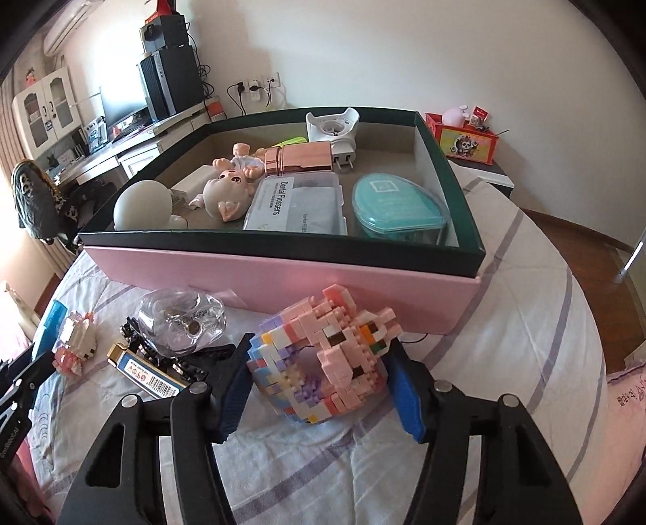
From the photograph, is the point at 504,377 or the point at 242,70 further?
the point at 242,70

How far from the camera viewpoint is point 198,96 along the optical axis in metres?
0.921

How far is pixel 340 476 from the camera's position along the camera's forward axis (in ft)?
0.264

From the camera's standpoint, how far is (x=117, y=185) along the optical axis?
1.489 metres

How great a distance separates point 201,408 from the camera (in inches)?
2.59

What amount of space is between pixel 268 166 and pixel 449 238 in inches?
5.39

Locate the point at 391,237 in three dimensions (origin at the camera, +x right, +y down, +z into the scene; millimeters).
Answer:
(37, -20, 124)

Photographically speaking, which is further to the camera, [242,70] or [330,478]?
[242,70]

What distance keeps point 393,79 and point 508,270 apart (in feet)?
3.958

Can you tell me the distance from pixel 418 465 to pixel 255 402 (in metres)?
0.082

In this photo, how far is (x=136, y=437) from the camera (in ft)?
0.154

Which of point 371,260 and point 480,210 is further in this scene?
point 480,210

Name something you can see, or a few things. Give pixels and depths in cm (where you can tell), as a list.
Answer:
- glass bottle [182,322]
- teal case [398,205]: 13.8 cm
- doll [226,194]: 17.0 cm
- blue-and-gold pack [149,371]: 10.2 cm
- pink box [283,270]: 10.3 cm

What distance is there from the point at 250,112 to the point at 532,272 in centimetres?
139.6

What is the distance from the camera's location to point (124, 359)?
106mm

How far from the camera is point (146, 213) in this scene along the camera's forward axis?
0.131 m

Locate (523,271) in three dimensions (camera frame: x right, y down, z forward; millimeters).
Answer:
(147, -4, 134)

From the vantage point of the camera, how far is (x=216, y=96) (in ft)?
3.300
